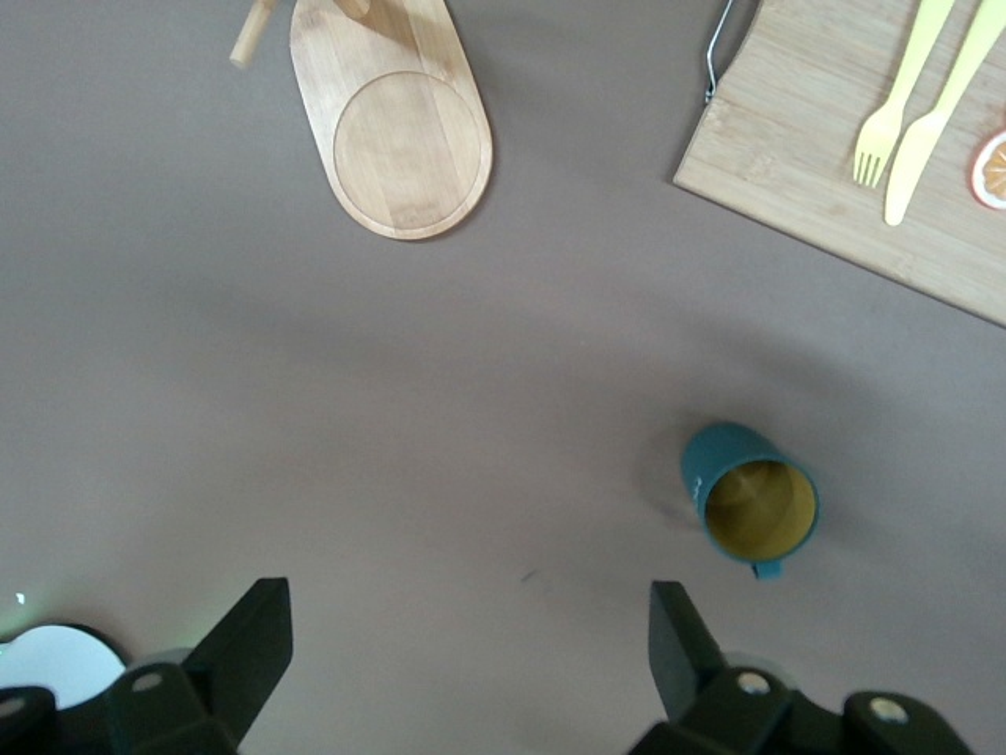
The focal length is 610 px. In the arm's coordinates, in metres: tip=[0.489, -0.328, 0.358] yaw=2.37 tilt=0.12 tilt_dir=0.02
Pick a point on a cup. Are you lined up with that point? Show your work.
Cup: at (752, 491)
Spot straight below the gripper: (532, 382)
Gap right in the picture ≈ 0.182 m
Gap up in the picture ≈ -0.089 m
Picture right, in the arm's axes = (cos(yaw), sin(yaw)) = (cos(2.37), sin(2.37)) = (-0.717, 0.697)
Picture up, in the arm's axes = (-sin(yaw), cos(yaw)) = (-0.697, -0.717)
Move = gap right × picture right + gap up × picture up = 0.182 × (-0.717, 0.697) + (-0.089) × (-0.697, -0.717) = (-0.068, 0.191) m
Target = tip + move = (0.489, -0.328) + (-0.068, 0.191) = (0.421, -0.137) m
Length of the move = √((-0.068)² + 0.191²) = 0.203 m
Lined up (within 0.02 m)? 0.203 ≥ 0.02, so no
